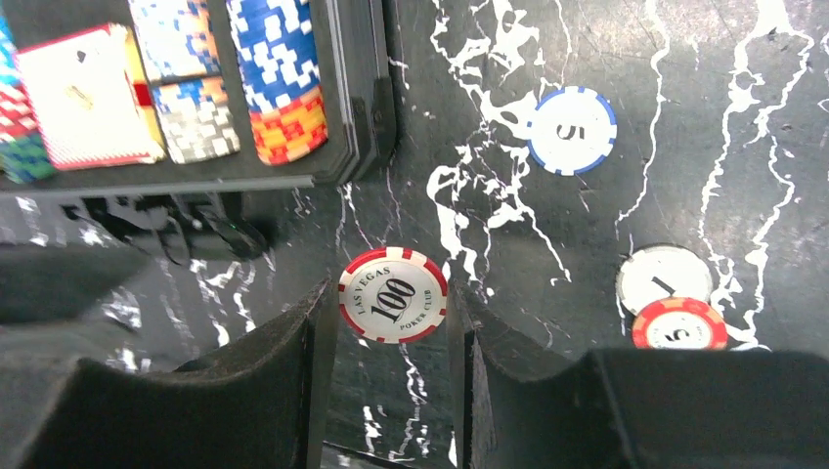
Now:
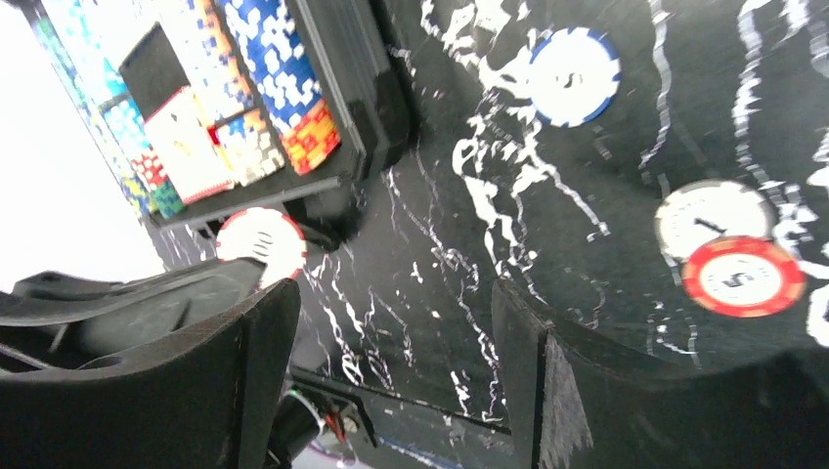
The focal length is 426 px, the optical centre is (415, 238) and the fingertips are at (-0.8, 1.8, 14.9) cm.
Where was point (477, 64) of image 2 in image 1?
[480, 96]
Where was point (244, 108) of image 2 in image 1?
[206, 72]
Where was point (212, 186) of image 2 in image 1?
[117, 154]
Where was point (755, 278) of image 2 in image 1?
[690, 334]
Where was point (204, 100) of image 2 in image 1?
[153, 46]
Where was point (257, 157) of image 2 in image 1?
[206, 133]
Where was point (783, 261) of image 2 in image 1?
[715, 322]
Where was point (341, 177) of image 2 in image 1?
[316, 177]
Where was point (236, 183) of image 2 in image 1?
[159, 157]
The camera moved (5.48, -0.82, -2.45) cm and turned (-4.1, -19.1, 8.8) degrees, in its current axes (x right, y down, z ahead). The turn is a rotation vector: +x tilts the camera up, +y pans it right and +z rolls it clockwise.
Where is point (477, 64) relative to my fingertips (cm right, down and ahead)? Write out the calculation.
Match in image 1: (480, 96)
Lens distortion: small
Corrected for the turn = (480, 96) rotated by (4.1, 19.1, -8.8) degrees = (613, 22)
Parallax in x = 613 - 477 = 136 px
Pixels from centre = 613 - 415 = 198 px
Depth = (focal length * move right - pixels from centre * move ahead) / parallax = (426 * 5.48 - 198 * (-2.45)) / 136 = (2334.48 - (-485.1)) / 136 = 2819.58 / 136 = 20.7 cm
Right of the camera = (x - centre x) * depth / focal length = (477 - 415) * 20.7 / 426 = 3.0 cm
Down from the camera = (y - centre y) * depth / focal length = (64 - 238) * 20.7 / 426 = -8.5 cm
Offset = (right, down, depth) - fingertips = (3.0, -8.5, 20.7) - (-0.8, 1.8, 14.9) = (3.8, -10.3, 5.8) cm
Is that point where the fingertips would close? no
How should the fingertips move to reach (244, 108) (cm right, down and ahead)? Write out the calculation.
Match in image 1: (206, 72)
Lens distortion: small
Corrected for the turn = (206, 72) rotated by (4.1, 19.1, -8.8) degrees = (336, 77)
Parallax in x = 336 - 244 = 92 px
Pixels from centre = 336 - 415 = -79 px
Depth = (focal length * move right - pixels from centre * move ahead) / parallax = (426 * 5.48 - (-79) * (-2.45)) / 92 = (2334.48 - 193.55) / 92 = 2140.93 / 92 = 23.3 cm
Right of the camera = (x - centre x) * depth / focal length = (244 - 415) * 23.3 / 426 = -9.4 cm
Down from the camera = (y - centre y) * depth / focal length = (108 - 238) * 23.3 / 426 = -7.1 cm
Offset = (right, down, depth) - fingertips = (-9.4, -7.1, 23.3) - (-0.8, 1.8, 14.9) = (-8.6, -8.9, 8.4) cm
Is that point where the fingertips would close? no
